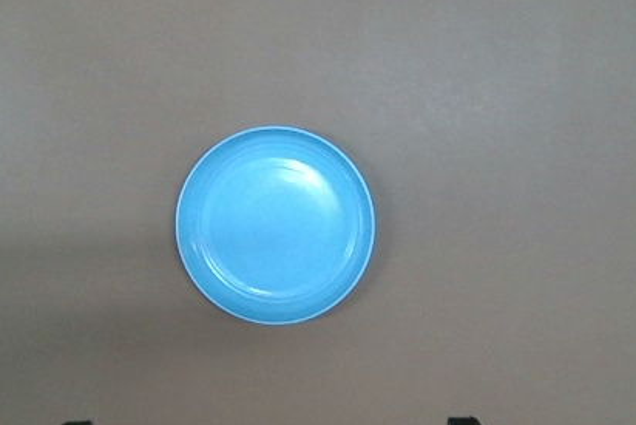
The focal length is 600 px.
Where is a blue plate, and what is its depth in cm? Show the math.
Position in the image: (275, 207)
Edge pixels: (176, 225), (374, 225)
Apparent size = 374 - 176 = 198 px
Actual size ≈ 19.6 cm
Distance = focal length * actual size / apparent size = 600 * 19.6 / 198 = 59.4 cm
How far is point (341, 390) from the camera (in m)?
0.631
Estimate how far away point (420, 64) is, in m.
0.598
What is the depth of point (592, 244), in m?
0.608
